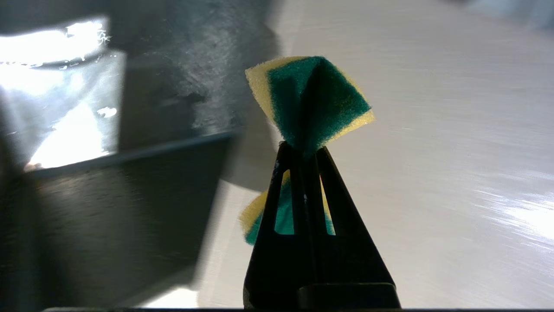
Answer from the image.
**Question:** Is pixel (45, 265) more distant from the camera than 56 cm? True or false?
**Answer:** false

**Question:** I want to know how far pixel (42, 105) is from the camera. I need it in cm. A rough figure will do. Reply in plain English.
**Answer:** 31 cm.

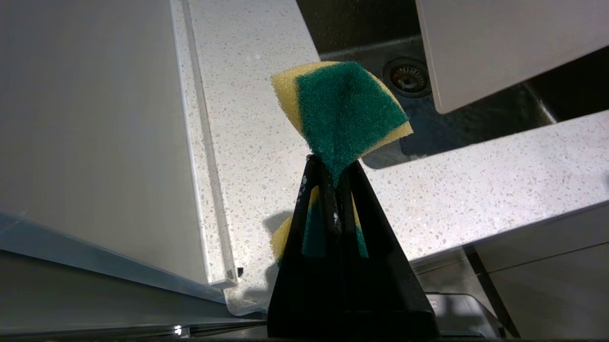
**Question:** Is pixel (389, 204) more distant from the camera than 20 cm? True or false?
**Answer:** true

